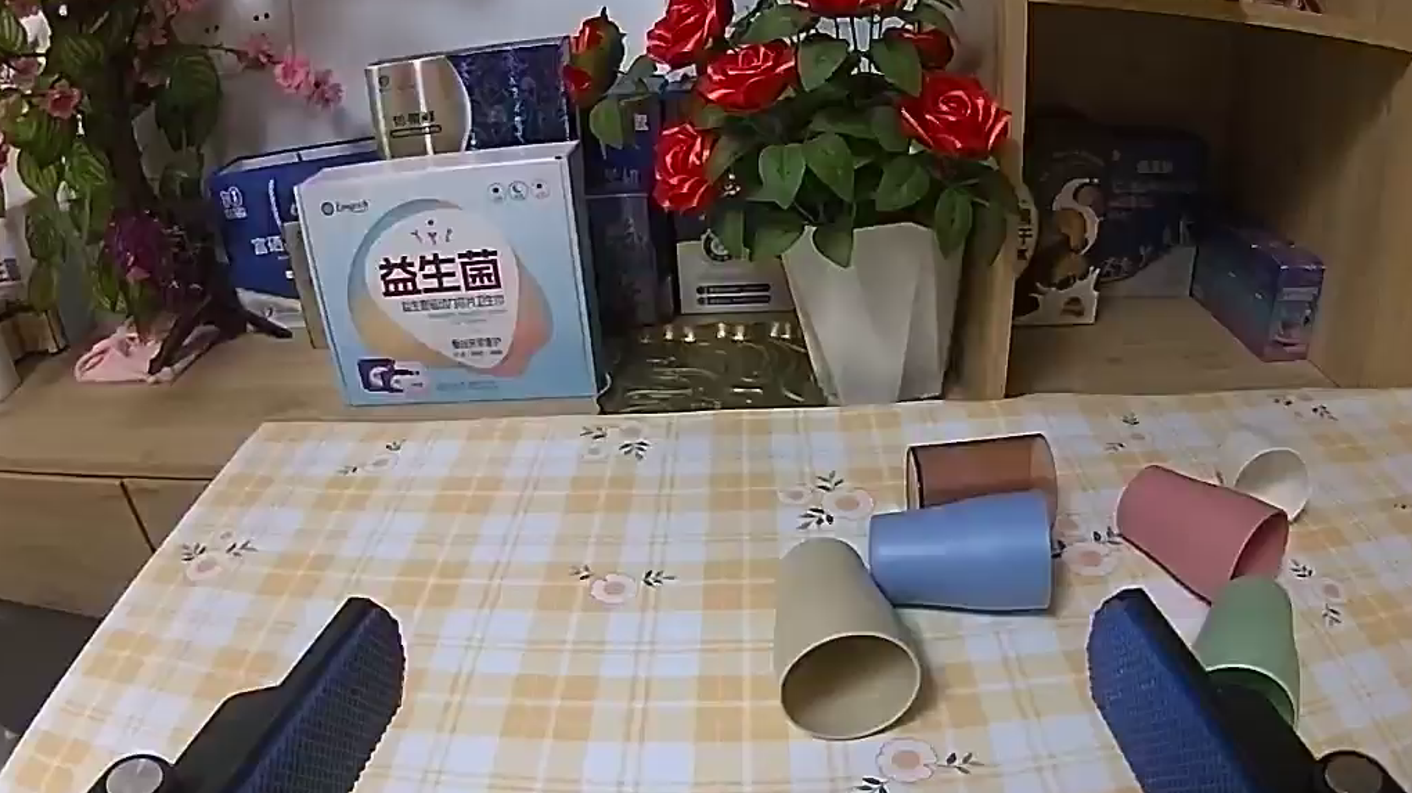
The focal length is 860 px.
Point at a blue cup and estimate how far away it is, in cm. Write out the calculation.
Location: (980, 550)
Endpoints: (868, 559), (1051, 550)
Span in the image = √((1051 − 868)² + (559 − 550)²) = 183 px
Physical span ≈ 10.6 cm
Distance = focal length × physical span / span in the image = 860 × 10.6 / 183 = 49.8 cm
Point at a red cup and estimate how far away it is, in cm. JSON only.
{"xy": [1203, 532], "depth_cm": 46.1}
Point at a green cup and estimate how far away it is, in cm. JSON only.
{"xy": [1249, 649], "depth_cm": 34.9}
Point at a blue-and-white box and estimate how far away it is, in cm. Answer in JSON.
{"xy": [450, 276], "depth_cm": 76.9}
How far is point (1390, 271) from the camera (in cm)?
66.2
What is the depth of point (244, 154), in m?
1.007
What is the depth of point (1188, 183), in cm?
92.1
